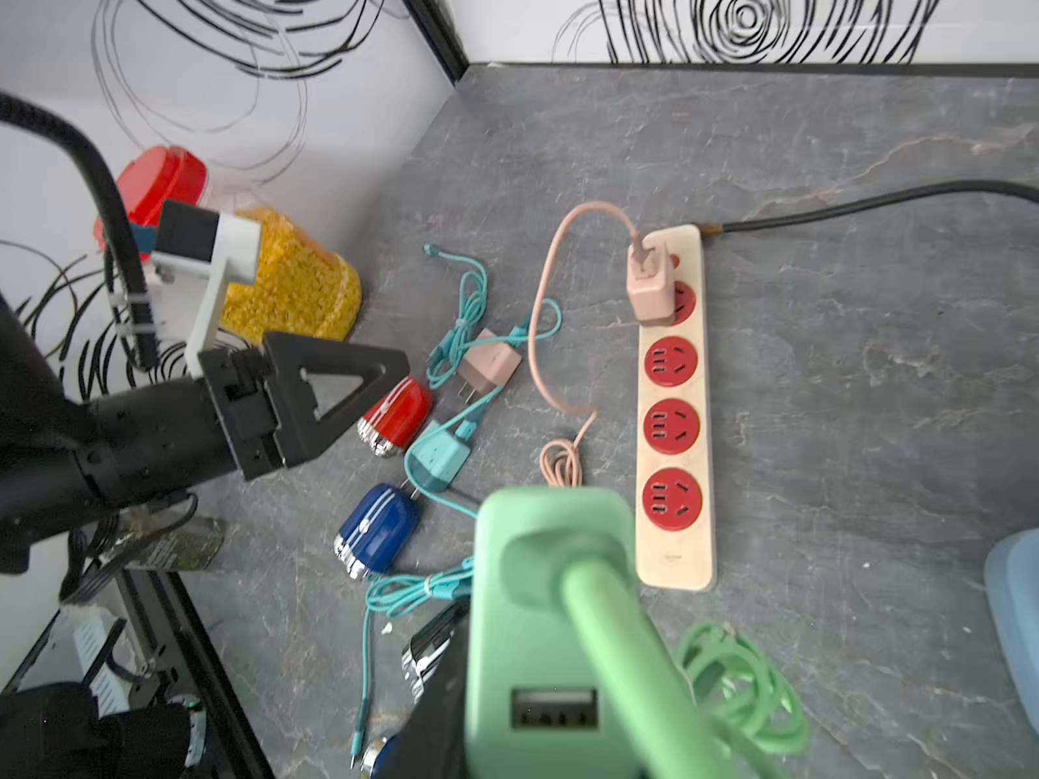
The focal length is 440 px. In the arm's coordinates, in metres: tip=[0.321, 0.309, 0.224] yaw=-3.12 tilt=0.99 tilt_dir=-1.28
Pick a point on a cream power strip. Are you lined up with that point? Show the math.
Cream power strip: pixel (673, 380)
Spot straight below the gripper: (683, 633)
Error right in the picture ≈ 0.015 m (as if seen from straight overhead; perspective puts the point's pixel left of the landing spot)
Error up in the picture ≈ 0.145 m
Picture right, in the arm's axes = (cos(yaw), sin(yaw)) = (cos(-3.12), sin(-3.12)) = (-1.000, -0.022)
Picture up, in the arm's axes = (-sin(yaw), cos(yaw)) = (0.022, -1.000)
Move = error right × picture right + error up × picture up = 0.015 × (-1.000, -0.022) + 0.145 × (0.022, -1.000) = (-0.012, -0.145) m
New position = tip + move = (0.321, 0.309) + (-0.012, -0.145) = (0.309, 0.164) m
Distance to move = √((-0.012)² + (-0.145)²) = 0.145 m
Lined up (within 0.02 m)? 0.145 ≥ 0.02, so no
